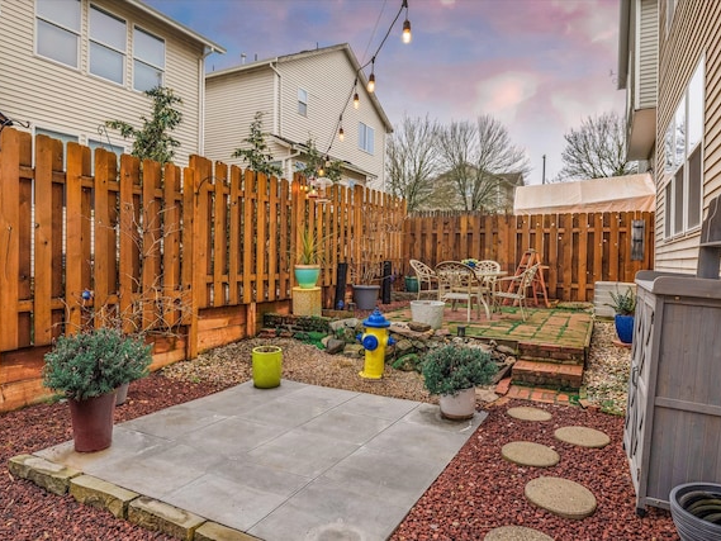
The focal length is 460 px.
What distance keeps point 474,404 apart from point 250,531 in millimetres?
1957

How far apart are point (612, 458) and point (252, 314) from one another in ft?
13.9

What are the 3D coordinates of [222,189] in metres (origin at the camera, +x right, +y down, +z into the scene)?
(-1.60, -0.93, 5.26)

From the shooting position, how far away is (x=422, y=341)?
511cm

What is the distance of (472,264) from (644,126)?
17.4 feet

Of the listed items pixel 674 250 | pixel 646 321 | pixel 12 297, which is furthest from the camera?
pixel 674 250

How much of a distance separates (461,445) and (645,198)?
31.2 feet

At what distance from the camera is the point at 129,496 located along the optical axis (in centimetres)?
221

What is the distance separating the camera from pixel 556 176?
2255 centimetres

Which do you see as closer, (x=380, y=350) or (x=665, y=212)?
(x=380, y=350)

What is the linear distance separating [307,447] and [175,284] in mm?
2568

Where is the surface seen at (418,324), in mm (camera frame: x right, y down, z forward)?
(672, 632, 5360)

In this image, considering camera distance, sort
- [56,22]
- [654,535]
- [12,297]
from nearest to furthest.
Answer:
[654,535] → [12,297] → [56,22]

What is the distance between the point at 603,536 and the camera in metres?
2.02

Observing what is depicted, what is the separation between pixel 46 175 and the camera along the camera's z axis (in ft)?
11.4

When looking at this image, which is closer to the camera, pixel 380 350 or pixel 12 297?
pixel 12 297

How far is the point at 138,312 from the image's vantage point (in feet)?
13.9

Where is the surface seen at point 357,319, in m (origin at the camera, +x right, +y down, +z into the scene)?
(-0.04, 0.64, 5.94)

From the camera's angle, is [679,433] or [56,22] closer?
[679,433]

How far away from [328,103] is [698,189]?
13.4 metres

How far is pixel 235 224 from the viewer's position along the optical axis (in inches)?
213

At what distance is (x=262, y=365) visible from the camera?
4076 millimetres

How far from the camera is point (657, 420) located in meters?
2.14
